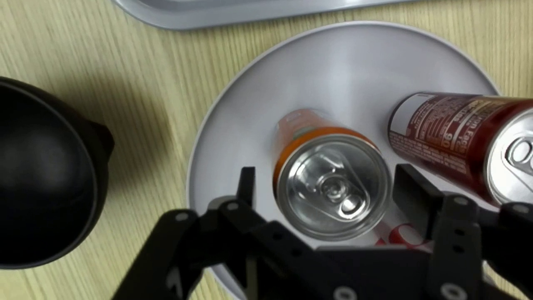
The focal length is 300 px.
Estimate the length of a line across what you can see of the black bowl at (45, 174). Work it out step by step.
Real size ≈ 10.0 cm
Edge pixels: (57, 98), (57, 259)
Apparent size = 259 - 98 = 161 px
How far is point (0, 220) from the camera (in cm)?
21.3
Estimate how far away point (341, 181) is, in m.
0.140
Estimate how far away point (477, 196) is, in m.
0.158
